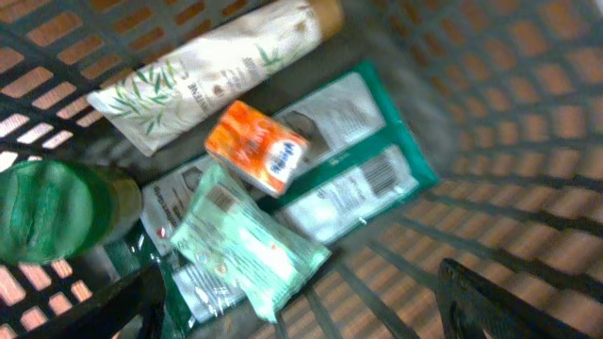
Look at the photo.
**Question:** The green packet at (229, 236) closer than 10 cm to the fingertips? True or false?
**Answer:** false

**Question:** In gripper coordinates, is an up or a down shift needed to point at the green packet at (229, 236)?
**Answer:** down

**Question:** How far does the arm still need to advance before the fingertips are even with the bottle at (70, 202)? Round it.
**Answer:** 9 cm

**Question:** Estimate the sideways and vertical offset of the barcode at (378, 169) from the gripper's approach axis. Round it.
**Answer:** right by 7 cm, then down by 6 cm

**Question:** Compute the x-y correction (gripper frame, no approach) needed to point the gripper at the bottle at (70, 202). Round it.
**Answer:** left by 14 cm, then down by 3 cm

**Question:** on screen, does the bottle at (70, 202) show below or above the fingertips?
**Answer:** above

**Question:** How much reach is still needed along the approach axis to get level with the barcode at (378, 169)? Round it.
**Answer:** 19 cm

